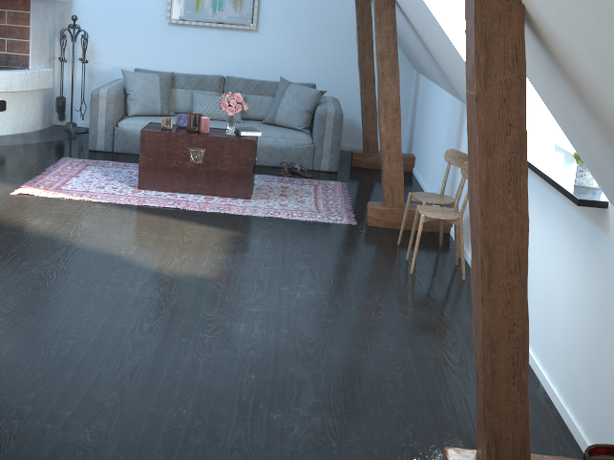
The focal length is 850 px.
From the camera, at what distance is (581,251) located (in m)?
3.62

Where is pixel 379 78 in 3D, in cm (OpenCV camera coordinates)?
(52, -109, 607)

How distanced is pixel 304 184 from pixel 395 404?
13.3 ft

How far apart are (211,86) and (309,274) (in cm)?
393

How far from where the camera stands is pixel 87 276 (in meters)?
4.72

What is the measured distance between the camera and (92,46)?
356 inches

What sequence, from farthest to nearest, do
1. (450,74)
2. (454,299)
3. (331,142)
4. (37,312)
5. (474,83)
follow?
(331,142), (450,74), (454,299), (37,312), (474,83)

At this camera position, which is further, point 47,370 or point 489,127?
point 47,370

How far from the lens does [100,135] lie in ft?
26.3

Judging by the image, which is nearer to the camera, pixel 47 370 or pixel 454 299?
pixel 47 370

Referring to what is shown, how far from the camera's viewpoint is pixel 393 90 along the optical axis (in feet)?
20.0

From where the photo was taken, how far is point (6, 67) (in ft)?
27.9

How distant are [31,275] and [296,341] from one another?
1.59m

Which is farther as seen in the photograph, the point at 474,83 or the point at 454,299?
the point at 454,299

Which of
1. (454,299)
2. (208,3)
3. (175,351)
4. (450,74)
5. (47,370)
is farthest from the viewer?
(208,3)

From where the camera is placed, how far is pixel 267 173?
7829 mm

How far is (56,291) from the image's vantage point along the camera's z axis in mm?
4446

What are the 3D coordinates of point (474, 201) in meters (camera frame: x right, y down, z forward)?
(0.52, -0.09, 2.69)

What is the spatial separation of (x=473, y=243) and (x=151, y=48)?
274 inches

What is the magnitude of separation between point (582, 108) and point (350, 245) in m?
3.22

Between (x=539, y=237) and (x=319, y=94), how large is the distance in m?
4.42

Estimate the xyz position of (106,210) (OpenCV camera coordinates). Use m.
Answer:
(-1.45, -0.14, 6.07)

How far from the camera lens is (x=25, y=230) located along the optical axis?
5.42 m
